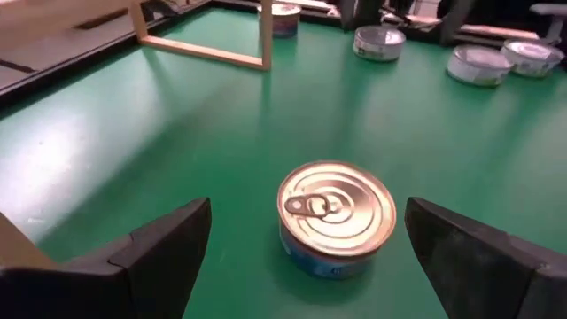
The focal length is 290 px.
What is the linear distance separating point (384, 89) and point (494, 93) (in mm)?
173

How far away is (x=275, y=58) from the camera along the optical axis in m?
0.50

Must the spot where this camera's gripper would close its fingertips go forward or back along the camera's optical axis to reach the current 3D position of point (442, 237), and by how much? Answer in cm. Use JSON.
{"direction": "back", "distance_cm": 2.6}

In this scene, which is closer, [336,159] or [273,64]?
[336,159]

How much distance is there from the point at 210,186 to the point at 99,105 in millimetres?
221

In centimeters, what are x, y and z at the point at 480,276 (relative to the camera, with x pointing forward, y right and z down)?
(7.1, 4.9, 2.8)

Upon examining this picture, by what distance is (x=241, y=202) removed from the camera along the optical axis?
26.5 cm

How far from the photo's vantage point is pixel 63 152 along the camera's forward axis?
30.4cm

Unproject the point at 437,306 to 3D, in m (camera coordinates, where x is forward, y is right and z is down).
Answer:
(0.205, 0.109, 0.103)

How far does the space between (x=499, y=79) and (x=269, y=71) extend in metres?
0.36

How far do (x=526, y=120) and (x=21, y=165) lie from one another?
1.991 feet

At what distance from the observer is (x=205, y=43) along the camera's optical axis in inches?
21.15

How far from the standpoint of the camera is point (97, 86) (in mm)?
408

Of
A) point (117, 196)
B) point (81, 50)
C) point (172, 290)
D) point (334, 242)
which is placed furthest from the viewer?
point (81, 50)

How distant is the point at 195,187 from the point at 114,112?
0.593 ft

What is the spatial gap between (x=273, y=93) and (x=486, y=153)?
0.28 metres

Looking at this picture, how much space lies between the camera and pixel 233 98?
399 millimetres

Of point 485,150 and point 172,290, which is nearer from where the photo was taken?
point 172,290

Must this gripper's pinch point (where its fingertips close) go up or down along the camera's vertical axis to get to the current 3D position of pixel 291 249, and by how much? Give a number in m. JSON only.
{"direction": "down", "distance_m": 0.043}

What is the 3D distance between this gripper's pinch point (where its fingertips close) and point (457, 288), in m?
0.05

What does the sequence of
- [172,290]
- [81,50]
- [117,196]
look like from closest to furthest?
[172,290], [117,196], [81,50]

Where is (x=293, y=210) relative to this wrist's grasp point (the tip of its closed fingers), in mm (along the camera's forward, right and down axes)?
(88, -5, 14)

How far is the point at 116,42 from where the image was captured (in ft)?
1.62

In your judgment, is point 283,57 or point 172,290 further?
point 283,57

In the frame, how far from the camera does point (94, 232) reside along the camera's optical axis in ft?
0.77

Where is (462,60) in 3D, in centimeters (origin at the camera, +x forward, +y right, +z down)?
(44.3, 27.5, -15.9)

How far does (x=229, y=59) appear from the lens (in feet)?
1.56
